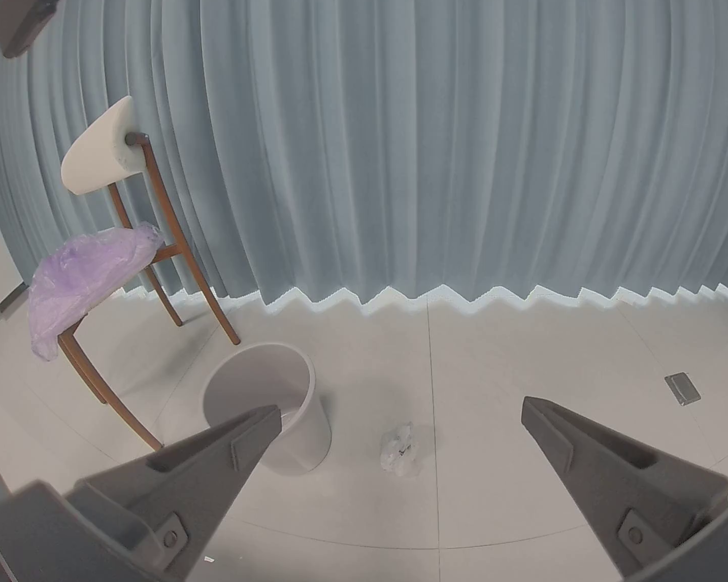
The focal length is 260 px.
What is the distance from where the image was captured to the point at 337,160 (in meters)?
0.726

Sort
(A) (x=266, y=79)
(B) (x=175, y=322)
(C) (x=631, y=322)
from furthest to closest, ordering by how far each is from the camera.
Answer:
(B) (x=175, y=322) → (C) (x=631, y=322) → (A) (x=266, y=79)

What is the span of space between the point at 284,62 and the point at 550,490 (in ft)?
4.023

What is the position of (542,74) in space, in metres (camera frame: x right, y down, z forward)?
(0.474, -0.604, 0.480)

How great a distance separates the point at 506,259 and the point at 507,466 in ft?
2.175

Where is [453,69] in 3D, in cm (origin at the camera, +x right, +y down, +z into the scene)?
(22.2, -59.7, 54.1)

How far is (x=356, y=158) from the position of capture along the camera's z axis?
0.687 metres

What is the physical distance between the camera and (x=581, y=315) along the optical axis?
0.762 metres

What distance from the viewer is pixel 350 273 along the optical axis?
95.0 centimetres

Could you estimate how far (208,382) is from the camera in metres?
0.473

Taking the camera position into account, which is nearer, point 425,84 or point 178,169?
point 425,84

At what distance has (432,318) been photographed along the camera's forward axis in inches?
34.76

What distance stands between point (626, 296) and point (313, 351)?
127.6 cm

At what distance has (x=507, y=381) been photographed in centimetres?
63.5

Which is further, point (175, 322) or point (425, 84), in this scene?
point (175, 322)

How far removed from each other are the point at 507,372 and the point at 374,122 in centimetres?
80.9

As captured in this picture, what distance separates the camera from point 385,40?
1.721 feet

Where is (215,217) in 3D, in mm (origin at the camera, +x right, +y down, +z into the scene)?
(-542, -258, 877)

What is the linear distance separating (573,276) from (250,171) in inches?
47.26

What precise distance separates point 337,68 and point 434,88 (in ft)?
0.851

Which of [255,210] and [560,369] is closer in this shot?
[560,369]

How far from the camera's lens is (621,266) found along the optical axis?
2.299ft

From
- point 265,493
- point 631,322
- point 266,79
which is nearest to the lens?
point 265,493
